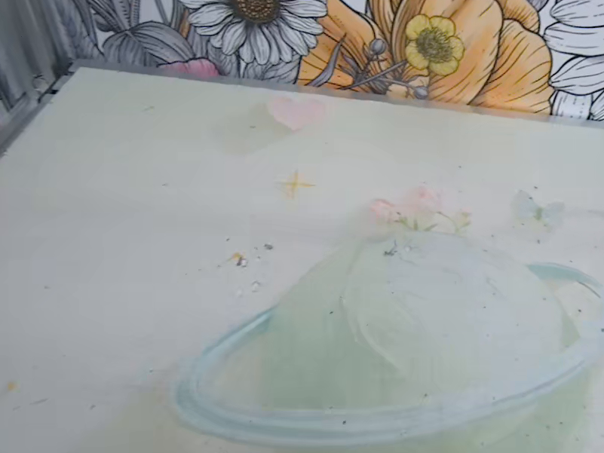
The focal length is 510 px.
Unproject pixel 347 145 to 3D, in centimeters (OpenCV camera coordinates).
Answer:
(4.0, -6.5, 44.0)

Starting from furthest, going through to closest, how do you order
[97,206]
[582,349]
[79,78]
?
[79,78] → [97,206] → [582,349]

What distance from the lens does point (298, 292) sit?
343 millimetres

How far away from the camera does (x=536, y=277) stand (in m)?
0.334

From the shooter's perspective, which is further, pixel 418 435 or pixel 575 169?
pixel 575 169

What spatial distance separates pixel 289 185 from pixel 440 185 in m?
0.119

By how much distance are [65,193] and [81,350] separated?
13.2cm

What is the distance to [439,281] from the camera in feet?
1.112

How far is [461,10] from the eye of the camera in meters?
0.453

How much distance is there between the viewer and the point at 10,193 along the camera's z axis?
0.424 m

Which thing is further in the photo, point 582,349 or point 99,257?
point 99,257

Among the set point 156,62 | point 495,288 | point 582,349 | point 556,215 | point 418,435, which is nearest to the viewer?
point 418,435

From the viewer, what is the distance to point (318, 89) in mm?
525

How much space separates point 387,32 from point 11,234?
32.8cm

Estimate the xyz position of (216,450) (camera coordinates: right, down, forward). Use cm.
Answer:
(-3.9, 10.5, 28.1)

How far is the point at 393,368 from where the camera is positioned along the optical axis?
0.298m

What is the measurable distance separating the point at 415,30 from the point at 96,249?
12.37 inches

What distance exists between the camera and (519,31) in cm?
45.1

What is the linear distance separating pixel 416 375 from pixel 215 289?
139mm

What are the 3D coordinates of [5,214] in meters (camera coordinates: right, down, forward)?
(-0.187, -0.008, 0.412)

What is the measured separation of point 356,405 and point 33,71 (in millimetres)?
426

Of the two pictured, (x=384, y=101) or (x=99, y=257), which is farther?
(x=384, y=101)

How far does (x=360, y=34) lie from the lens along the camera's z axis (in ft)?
1.617
